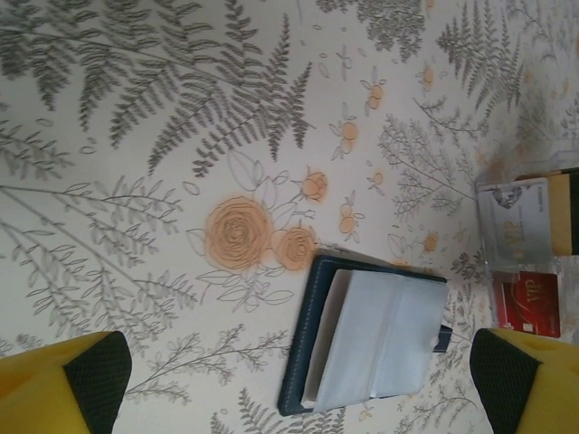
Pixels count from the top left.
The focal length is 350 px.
does the red card at pixel x=531, y=298 fall within 800mm of gripper tips
a) Yes
b) No
-> a
